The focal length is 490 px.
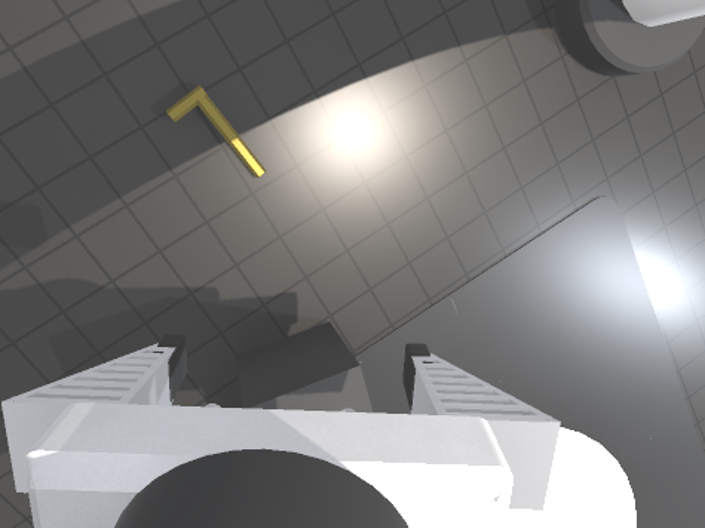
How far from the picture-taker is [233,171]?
0.782 ft

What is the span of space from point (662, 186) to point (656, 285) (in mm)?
67

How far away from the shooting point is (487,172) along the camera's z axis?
11.02 inches

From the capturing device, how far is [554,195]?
0.974 ft

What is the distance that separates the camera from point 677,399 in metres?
0.37

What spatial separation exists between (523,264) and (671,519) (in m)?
0.26

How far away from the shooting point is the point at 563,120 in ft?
0.94

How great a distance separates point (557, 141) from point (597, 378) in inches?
6.44

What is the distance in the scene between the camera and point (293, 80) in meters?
0.24

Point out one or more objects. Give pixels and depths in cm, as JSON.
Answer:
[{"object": "cube", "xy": [303, 374], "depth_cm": 22.8}, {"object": "hex key", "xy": [218, 123], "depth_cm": 22.5}]

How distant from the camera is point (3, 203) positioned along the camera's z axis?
212 mm

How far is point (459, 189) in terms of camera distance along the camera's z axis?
27.7 cm

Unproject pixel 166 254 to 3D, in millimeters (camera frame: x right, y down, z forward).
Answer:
(-91, -5, 239)

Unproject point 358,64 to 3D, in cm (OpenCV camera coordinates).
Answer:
(0.3, -10.0, 24.3)
